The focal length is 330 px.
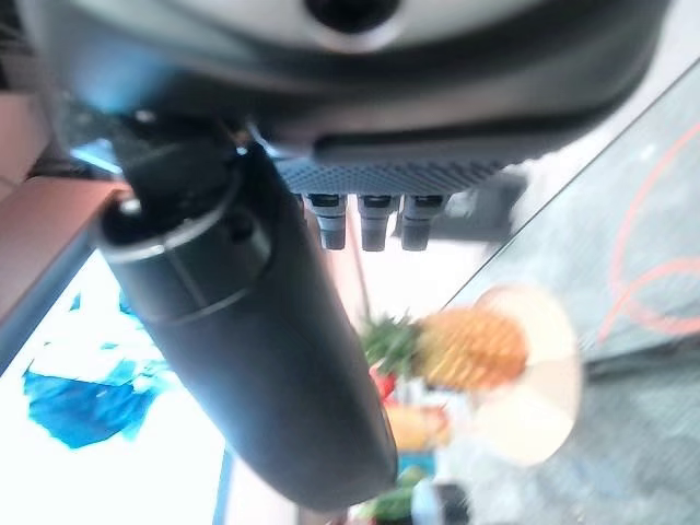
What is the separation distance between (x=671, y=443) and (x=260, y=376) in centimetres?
35.1

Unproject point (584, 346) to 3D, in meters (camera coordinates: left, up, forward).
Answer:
(-0.230, -0.072, 0.322)

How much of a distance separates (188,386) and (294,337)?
2.3 centimetres

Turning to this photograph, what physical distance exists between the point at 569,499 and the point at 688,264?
25.8 centimetres

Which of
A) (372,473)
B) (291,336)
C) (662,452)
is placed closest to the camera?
(291,336)

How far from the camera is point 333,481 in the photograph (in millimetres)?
83

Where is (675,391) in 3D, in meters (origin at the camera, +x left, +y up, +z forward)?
(-0.251, -0.091, 0.250)

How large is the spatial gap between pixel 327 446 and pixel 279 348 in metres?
0.032

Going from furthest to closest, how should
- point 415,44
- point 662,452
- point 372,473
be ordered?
point 662,452, point 372,473, point 415,44

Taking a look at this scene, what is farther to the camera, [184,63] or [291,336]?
[291,336]

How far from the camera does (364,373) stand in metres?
0.080

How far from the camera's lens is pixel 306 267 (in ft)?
0.204

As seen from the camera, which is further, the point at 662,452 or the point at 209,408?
the point at 662,452

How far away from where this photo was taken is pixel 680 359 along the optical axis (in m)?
0.246

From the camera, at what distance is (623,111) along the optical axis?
0.960ft

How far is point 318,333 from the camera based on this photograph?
0.065m

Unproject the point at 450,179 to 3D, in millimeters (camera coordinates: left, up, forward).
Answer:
(-23, 21, 74)

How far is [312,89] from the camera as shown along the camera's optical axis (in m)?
0.044

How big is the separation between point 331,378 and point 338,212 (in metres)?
0.088

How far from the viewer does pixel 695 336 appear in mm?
236

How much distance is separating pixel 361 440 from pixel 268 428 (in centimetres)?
2.5

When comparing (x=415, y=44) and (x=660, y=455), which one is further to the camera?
(x=660, y=455)

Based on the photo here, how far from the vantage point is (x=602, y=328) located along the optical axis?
12.09 inches
